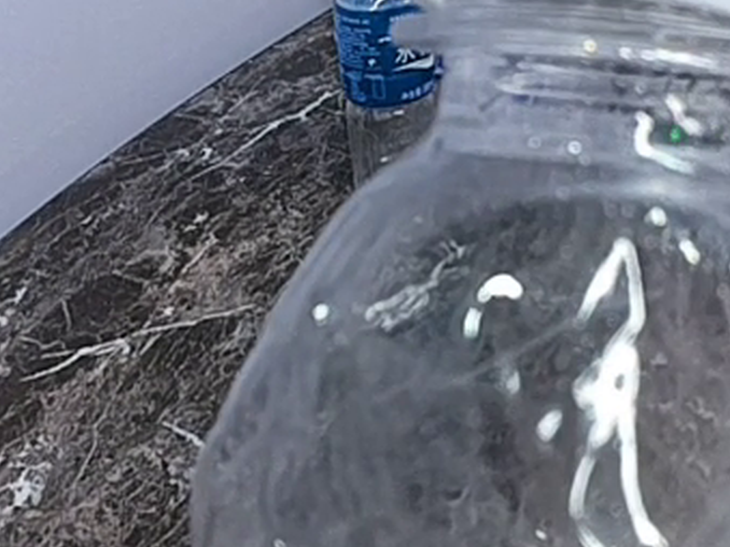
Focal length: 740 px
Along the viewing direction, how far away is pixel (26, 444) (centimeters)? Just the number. 42.0
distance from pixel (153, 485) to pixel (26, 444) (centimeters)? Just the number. 10.0
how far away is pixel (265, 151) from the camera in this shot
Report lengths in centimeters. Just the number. 65.1
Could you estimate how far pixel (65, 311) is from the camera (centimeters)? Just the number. 51.5
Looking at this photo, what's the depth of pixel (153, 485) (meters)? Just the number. 0.387
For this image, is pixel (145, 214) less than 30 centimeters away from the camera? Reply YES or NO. NO
